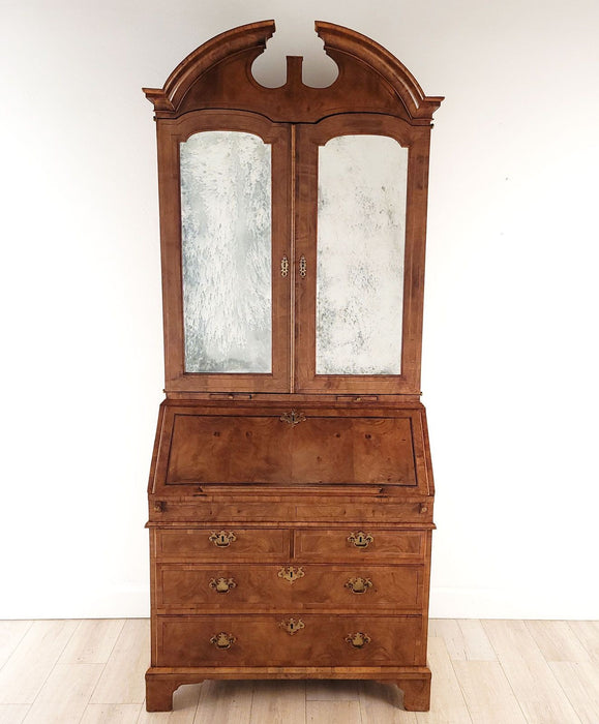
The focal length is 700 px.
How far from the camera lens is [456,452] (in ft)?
10.2

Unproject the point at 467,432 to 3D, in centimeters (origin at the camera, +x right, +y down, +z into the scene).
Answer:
(73, 31, 308)

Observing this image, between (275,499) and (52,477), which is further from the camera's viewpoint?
(52,477)

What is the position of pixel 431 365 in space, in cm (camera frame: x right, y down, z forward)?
(57, 2, 304)

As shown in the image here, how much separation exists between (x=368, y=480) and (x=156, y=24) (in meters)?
1.96

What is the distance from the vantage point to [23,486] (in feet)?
10.1

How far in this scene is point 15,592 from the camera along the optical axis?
3100 mm

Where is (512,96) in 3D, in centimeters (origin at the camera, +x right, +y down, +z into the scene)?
(87, -108, 286)

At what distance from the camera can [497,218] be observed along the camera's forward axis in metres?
2.94

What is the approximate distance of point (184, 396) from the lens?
254cm

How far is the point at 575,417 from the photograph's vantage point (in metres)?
3.06

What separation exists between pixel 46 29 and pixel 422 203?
166 cm

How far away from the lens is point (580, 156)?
290 cm

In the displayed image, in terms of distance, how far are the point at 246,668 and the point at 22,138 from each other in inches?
88.2

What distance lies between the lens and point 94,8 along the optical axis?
2.78 metres

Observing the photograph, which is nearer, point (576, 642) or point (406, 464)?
point (406, 464)

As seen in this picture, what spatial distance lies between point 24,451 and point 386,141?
78.4 inches

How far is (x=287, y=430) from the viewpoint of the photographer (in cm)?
249

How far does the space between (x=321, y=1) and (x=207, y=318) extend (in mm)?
1364

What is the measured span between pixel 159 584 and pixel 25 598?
1.03 meters

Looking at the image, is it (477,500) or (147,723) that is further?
(477,500)
